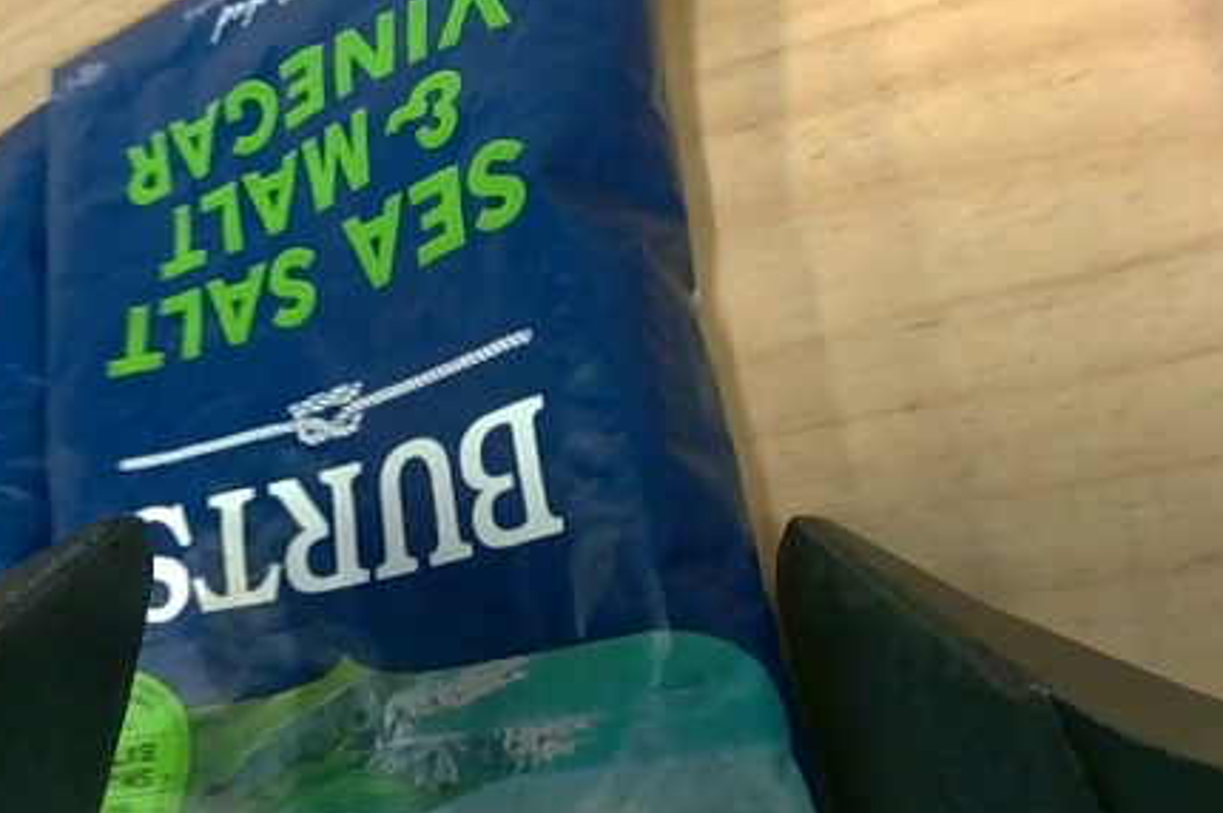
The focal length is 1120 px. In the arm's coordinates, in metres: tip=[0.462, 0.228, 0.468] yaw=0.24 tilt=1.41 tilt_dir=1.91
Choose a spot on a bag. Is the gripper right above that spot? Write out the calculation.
Bag: pixel (456, 714)
Going straight down, the gripper lands at: (458, 543)
Offset right in the picture ≈ -0.002 m
Offset up in the picture ≈ -0.021 m
Picture right, in the arm's axes = (cos(yaw), sin(yaw)) = (cos(0.24), sin(0.24)) = (0.971, 0.238)
Picture up, in the arm's axes = (-sin(yaw), cos(yaw)) = (-0.238, 0.971)
Move = offset right × picture right + offset up × picture up = -0.002 × (0.971, 0.238) + (-0.021) × (-0.238, 0.971) = (0.003, -0.021) m
Goal = tip + move = (0.462, 0.228) + (0.003, -0.021) = (0.465, 0.207) m
Length of the move = √(0.003² + (-0.021)²) = 0.021 m
Lined up (within 0.02 m)? 0.021 ≥ 0.02, so no
